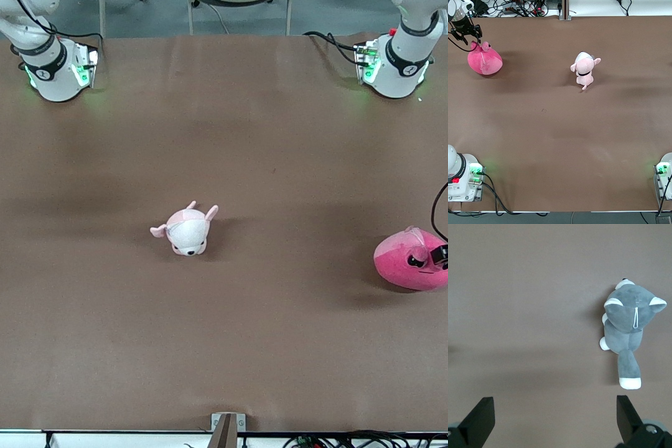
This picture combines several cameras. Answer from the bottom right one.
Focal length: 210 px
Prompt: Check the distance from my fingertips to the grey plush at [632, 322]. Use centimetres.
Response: 34.9cm.

